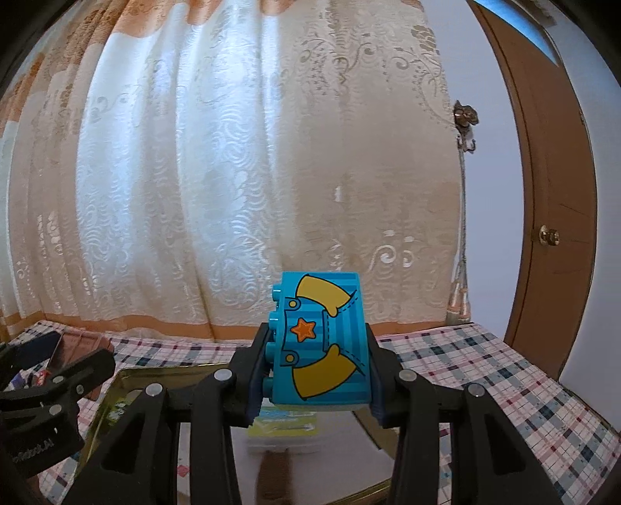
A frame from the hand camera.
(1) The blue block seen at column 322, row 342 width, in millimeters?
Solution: That'd be about 44mm.
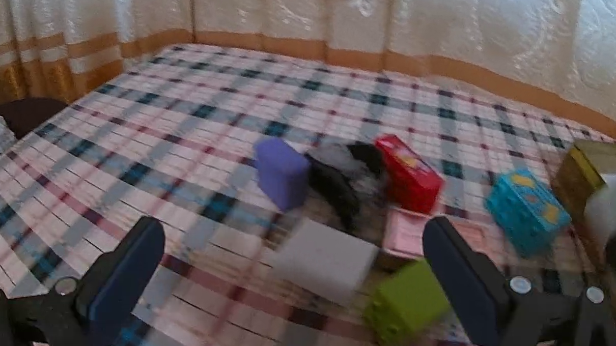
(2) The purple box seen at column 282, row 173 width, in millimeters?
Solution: That'd be about 50mm.
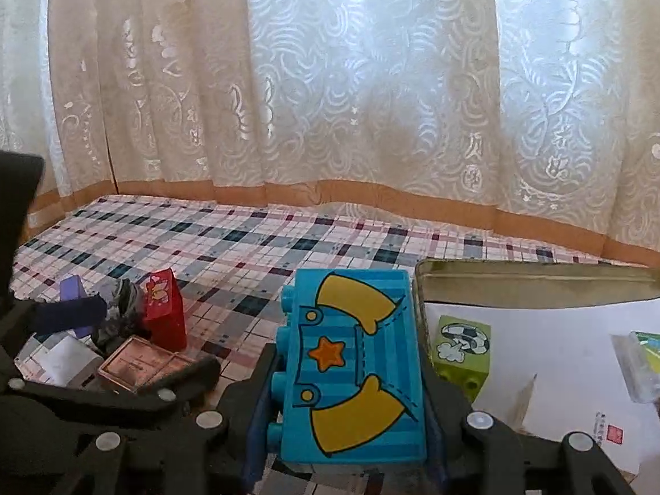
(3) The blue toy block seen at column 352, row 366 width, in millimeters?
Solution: That'd be about 39mm.
